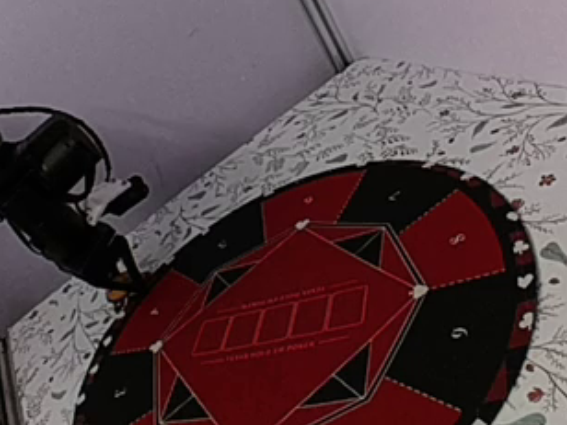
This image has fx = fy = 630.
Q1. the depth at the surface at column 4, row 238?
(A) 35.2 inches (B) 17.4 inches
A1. A

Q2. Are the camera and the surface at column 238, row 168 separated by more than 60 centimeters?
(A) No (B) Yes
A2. B

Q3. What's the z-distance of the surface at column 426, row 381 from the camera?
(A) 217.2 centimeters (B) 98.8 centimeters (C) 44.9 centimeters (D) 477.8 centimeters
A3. C

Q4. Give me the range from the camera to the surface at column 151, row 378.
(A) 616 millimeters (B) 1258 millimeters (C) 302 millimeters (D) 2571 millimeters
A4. A

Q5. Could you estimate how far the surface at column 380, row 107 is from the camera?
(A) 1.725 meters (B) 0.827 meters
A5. B

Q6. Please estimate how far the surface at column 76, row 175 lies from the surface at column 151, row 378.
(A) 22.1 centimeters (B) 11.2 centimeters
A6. A

